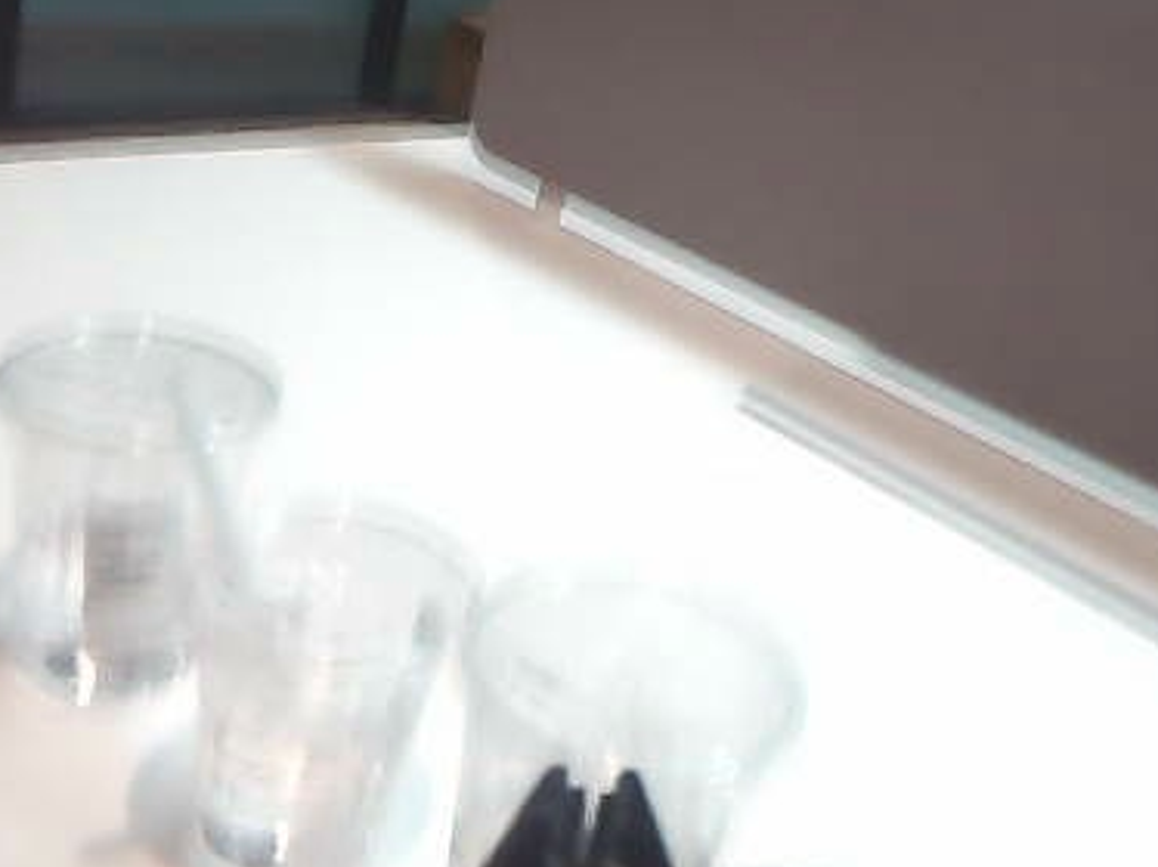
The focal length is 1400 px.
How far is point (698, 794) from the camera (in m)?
0.346
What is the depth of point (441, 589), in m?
0.461
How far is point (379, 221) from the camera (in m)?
1.090
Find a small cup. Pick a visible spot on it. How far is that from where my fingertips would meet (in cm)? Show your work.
Where the fingertips would meet: pixel (595, 828), depth ≈ 9.6 cm
Small cup: pixel (326, 642), depth ≈ 43.3 cm
Forward = object depth - fingertip depth = 43.3 - 9.6 = 33.7 cm
Right of the fingertips ≈ -11.4 cm
Down from the fingertips ≈ 7.4 cm
Straight-line distance = sqrt(forward^2 + right^2 + down^2) = sqrt(33.7^2 + (-11.4)^2 + 7.4^2) = 36.3 cm
